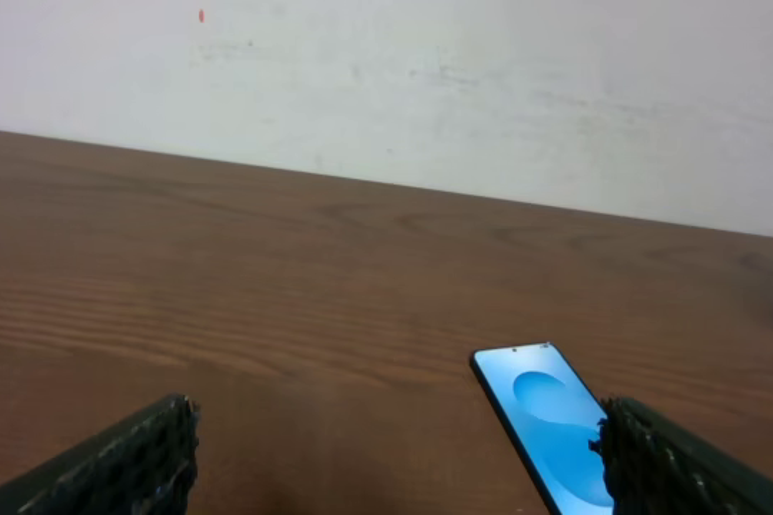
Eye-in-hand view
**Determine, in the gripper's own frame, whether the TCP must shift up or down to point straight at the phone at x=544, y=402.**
down

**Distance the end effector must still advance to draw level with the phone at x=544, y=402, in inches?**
roughly 6.7 inches

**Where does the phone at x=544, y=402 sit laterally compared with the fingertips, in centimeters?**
right 10.1 centimeters

